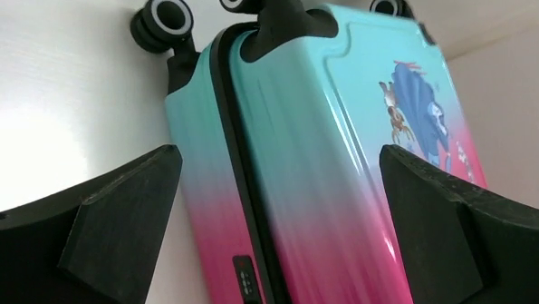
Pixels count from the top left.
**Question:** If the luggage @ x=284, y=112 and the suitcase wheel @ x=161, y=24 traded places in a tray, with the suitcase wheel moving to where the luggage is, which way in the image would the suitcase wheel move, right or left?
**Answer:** right

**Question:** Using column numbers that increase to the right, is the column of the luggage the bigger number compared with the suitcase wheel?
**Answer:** yes

